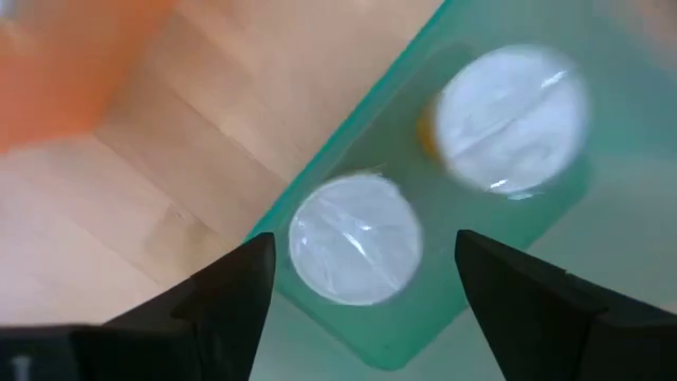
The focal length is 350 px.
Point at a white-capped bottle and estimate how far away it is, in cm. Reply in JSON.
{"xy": [355, 237], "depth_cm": 12.3}
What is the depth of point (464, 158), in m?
0.116
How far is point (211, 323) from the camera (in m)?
0.063
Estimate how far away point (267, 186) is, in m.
0.192
